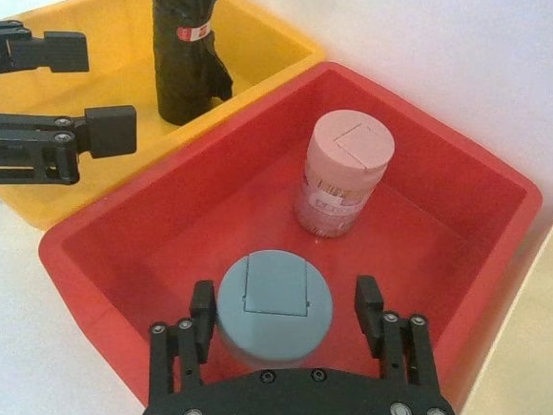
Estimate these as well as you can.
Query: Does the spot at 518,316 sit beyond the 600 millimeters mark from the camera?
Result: no
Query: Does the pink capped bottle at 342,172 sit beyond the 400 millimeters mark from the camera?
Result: no
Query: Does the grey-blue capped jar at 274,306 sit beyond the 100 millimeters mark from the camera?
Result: yes
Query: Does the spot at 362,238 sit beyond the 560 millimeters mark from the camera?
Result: no
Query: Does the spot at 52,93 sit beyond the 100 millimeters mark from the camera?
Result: yes
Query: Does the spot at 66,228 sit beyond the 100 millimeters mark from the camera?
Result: yes
